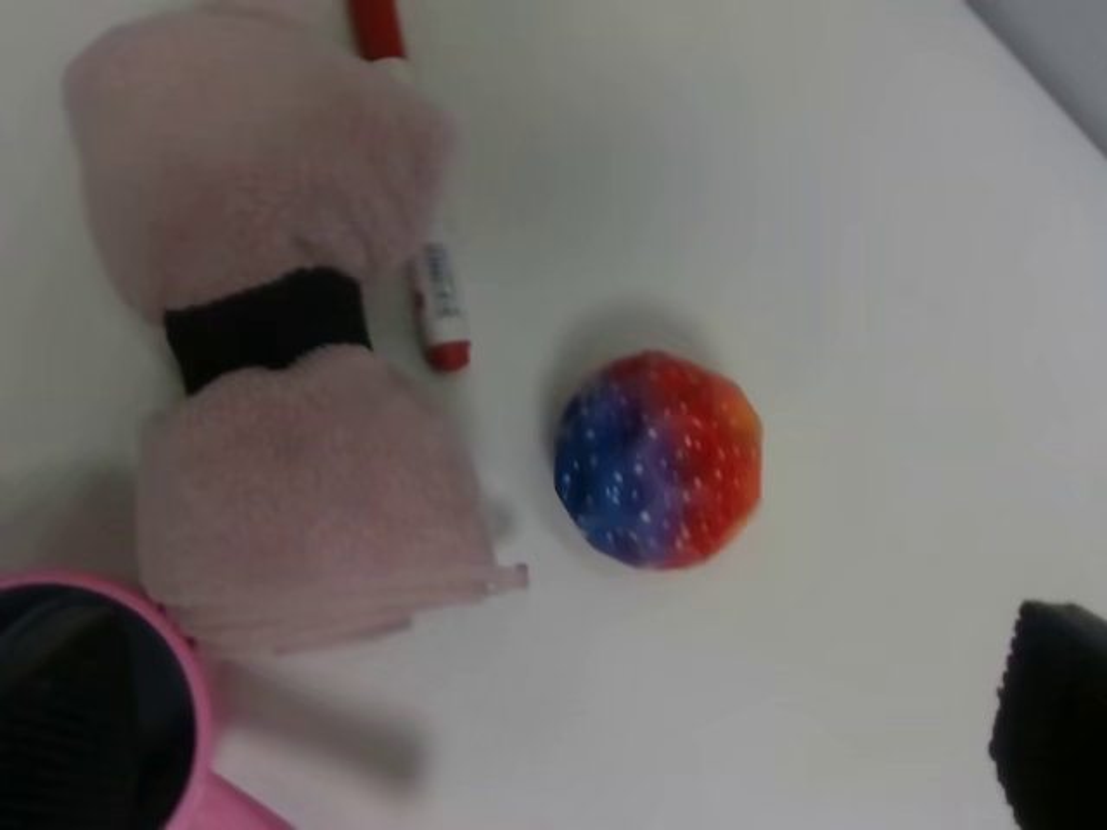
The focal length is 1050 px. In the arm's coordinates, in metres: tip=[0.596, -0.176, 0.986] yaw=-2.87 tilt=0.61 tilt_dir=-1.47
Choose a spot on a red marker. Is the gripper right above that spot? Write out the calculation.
Red marker: pixel (438, 303)
Going straight down, the gripper lands at: (455, 648)
Offset right in the picture ~ -0.009 m
Offset up in the picture ~ 0.112 m
Picture right, in the arm's axes = (cos(yaw), sin(yaw)) = (cos(-2.87), sin(-2.87)) = (-0.963, -0.268)
Picture up, in the arm's axes = (-sin(yaw), cos(yaw)) = (0.268, -0.963)
Move = offset right * picture right + offset up * picture up = -0.009 * (-0.963, -0.268) + 0.112 * (0.268, -0.963) = (0.039, -0.105) m
Goal = tip + move = (0.596, -0.176) + (0.039, -0.105) = (0.635, -0.281) m
Length of the move = sqrt(0.039**2 + (-0.105)**2) = 0.112 m
Lined up (within 0.02 m)? 0.112 >= 0.02, so no
